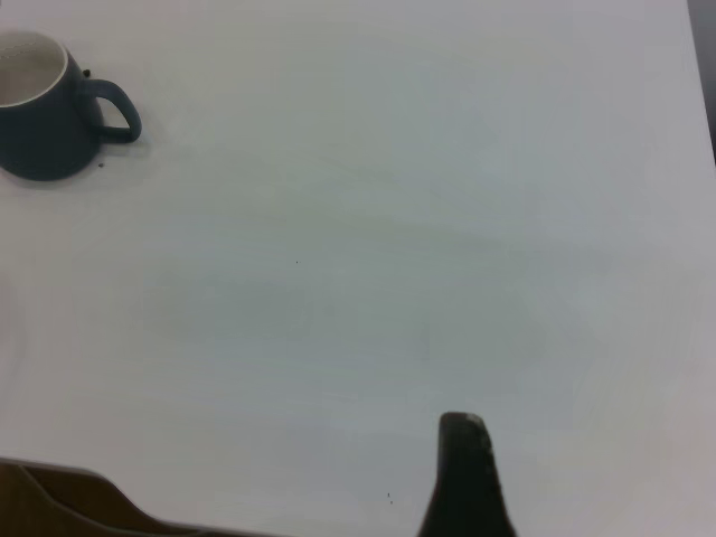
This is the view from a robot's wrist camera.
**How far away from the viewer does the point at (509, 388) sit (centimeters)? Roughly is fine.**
48 centimeters

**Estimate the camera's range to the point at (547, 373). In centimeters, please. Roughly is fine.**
49 centimeters

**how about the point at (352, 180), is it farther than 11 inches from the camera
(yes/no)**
Yes

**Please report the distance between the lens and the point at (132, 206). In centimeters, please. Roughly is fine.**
55 centimeters

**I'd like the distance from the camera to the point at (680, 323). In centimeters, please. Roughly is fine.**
51 centimeters

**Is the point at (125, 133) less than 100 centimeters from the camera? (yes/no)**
Yes

